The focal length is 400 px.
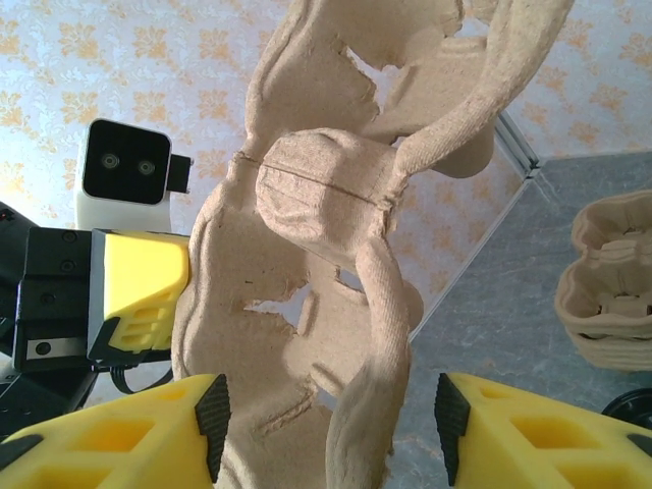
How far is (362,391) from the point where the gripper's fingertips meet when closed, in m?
0.008

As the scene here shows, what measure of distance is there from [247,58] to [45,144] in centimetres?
32.7

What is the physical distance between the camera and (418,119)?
13.1cm

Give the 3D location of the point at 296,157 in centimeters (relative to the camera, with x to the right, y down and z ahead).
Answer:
(-0.9, -2.4, 11.2)

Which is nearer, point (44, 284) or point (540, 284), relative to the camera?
point (44, 284)

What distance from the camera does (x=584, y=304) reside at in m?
0.43

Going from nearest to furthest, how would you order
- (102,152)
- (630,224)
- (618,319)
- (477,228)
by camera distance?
(102,152), (618,319), (630,224), (477,228)

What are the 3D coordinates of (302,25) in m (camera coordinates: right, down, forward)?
(-0.010, -0.074, 0.137)

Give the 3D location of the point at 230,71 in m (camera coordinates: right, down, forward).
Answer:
(-0.161, -0.275, 0.643)

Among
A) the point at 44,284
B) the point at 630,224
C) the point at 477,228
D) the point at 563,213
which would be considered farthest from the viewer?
the point at 477,228

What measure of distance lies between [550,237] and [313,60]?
0.64m

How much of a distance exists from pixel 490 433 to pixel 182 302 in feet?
0.40

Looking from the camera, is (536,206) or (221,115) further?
(536,206)

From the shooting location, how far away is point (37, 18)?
55.4 centimetres

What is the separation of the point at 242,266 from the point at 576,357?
502 millimetres

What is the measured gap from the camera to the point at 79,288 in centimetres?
19.5

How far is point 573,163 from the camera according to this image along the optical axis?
74.5cm

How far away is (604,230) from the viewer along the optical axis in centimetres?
49.9

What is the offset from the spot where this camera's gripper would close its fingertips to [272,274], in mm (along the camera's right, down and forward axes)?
(-23, -22, 65)

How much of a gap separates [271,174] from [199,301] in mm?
62

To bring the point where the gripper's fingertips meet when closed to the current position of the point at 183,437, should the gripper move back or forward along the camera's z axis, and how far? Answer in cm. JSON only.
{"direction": "back", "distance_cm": 2.4}

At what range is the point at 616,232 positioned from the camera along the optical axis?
1.635 ft

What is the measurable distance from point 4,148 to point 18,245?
0.43 m

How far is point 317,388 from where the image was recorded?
15.2cm

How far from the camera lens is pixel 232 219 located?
144 mm

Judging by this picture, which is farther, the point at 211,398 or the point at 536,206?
the point at 536,206

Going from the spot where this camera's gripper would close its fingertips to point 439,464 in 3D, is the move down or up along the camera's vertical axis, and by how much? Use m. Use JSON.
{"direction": "down", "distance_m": 0.263}
